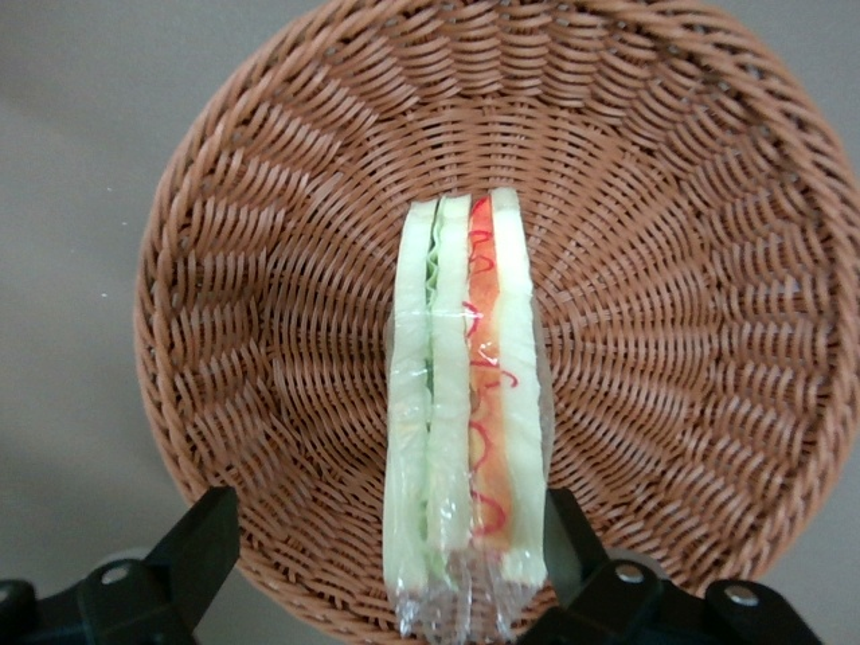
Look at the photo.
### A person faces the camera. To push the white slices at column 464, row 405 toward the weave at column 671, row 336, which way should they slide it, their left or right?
left

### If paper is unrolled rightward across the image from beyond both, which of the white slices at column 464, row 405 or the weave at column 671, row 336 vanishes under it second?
the weave

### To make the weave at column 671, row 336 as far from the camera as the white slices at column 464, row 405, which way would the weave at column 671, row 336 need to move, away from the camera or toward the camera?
toward the camera

